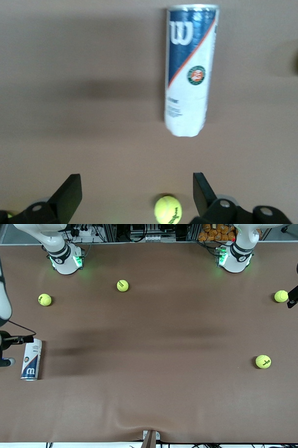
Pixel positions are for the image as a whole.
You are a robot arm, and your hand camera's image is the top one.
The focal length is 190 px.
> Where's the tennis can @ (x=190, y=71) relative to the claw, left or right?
Right.
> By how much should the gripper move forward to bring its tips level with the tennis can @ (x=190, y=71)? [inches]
5.0in.
